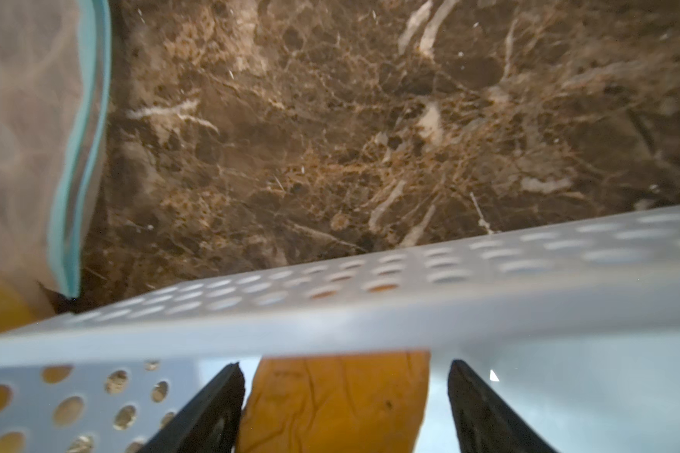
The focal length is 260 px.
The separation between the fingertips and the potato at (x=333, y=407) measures 2.9 cm.
